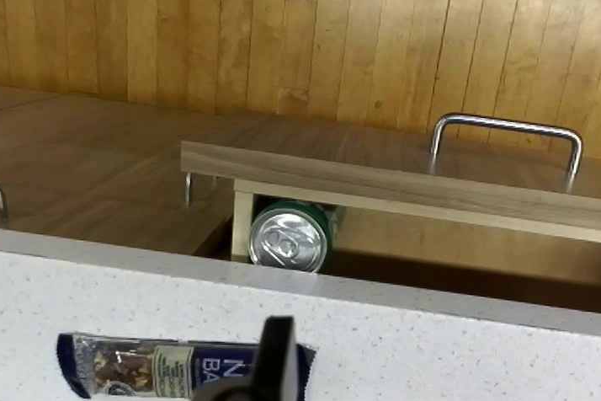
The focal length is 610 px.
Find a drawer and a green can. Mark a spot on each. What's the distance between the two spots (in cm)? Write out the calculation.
Drawer: pixel (474, 196), depth ≈ 38.9 cm
Green can: pixel (289, 241), depth ≈ 41.0 cm
Gap across the image ≈ 12.2 cm
Depth gap = 41.0 − 38.9 = 2.1 cm
Total distance = √(gap across the image² + depth gap²) = √(12.2² + 2.1²) = 12.4 cm
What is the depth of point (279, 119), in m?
0.498
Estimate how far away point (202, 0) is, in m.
1.110
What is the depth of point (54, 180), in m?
0.611
